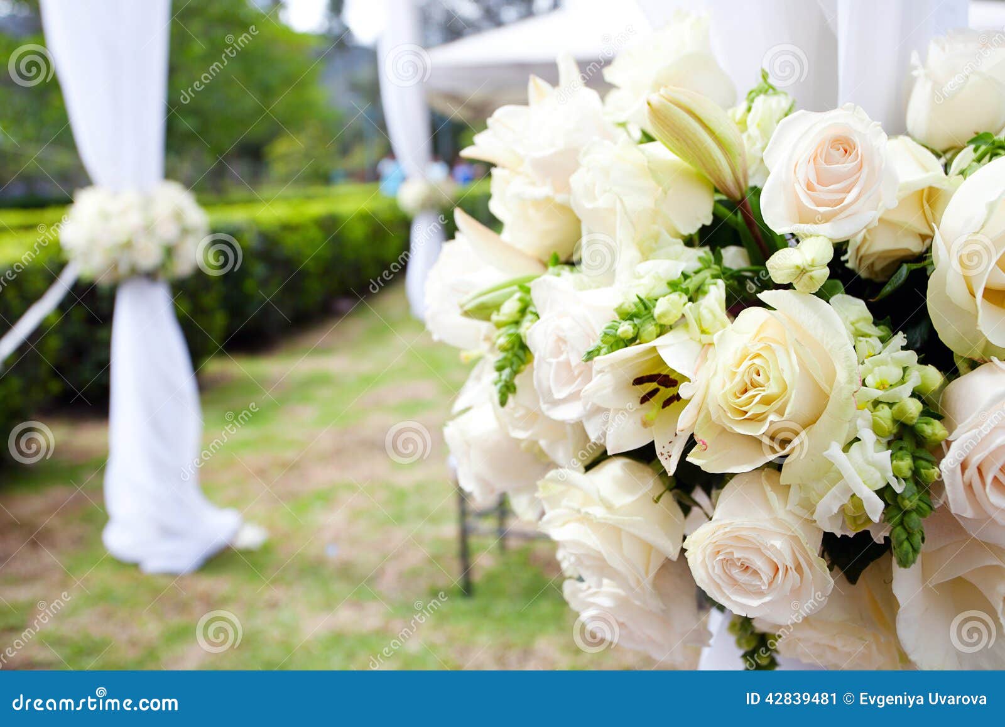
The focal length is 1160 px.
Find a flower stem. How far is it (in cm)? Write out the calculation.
Location: (753, 226)
Edge pixels: (741, 199), (767, 259)
Size in the image = √((767 − 741)² + (259 − 199)²) = 65 px
Physical size ≈ 3.3 cm
Depth = focal length × physical size / size in the image = 1160 × 3.3 / 65 = 58.9 cm
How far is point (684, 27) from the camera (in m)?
0.62
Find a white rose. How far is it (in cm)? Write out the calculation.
Location: (777, 389)
Edge pixels: (731, 470), (825, 303)
Size in the image = √((825 − 731)² + (470 − 303)²) = 192 px
Physical size ≈ 8.8 cm
Depth = focal length × physical size / size in the image = 1160 × 8.8 / 192 = 53.2 cm
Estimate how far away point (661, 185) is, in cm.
59.3
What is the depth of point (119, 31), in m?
1.89
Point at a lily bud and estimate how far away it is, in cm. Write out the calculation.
Location: (701, 137)
Edge pixels: (658, 92), (746, 193)
Size in the image = √((746 − 658)² + (193 − 92)²) = 134 px
Physical size ≈ 6.7 cm
Depth = focal length × physical size / size in the image = 1160 × 6.7 / 134 = 58.0 cm
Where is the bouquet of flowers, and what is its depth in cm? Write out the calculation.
Location: (134, 232)
Edge pixels: (59, 236), (208, 229)
Size in the image = √((208 − 59)² + (236 − 229)²) = 149 px
Physical size ≈ 27.9 cm
Depth = focal length × physical size / size in the image = 1160 × 27.9 / 149 = 217.2 cm
